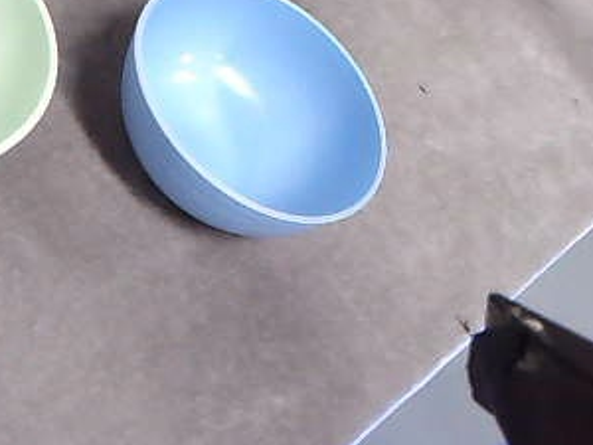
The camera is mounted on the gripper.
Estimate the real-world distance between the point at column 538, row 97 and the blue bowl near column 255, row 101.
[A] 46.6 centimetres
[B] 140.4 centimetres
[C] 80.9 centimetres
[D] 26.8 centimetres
[D] 26.8 centimetres
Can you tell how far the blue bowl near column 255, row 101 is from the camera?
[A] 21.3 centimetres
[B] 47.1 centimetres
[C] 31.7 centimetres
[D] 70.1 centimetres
[B] 47.1 centimetres
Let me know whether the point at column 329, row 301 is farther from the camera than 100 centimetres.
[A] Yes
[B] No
[B] No
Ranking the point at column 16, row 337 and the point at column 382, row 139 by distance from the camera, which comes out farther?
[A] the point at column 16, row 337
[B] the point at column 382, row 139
[B] the point at column 382, row 139
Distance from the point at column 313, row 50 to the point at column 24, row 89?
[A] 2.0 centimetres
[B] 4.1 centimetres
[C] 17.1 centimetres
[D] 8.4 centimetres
[C] 17.1 centimetres
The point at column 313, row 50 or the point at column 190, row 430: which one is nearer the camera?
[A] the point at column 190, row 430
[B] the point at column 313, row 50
[A] the point at column 190, row 430
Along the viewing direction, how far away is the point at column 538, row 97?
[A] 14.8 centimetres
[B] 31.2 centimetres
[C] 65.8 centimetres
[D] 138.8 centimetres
[C] 65.8 centimetres
